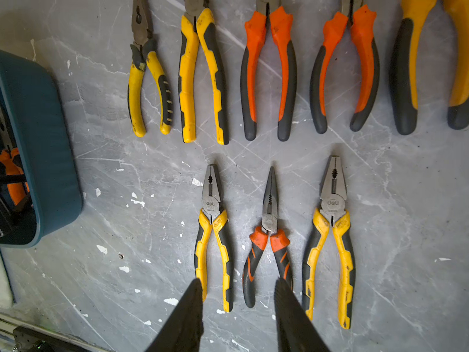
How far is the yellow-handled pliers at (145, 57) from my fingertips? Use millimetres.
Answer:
~243 mm
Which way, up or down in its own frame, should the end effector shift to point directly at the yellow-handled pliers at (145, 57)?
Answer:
up
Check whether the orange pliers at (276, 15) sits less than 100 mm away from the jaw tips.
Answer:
nope
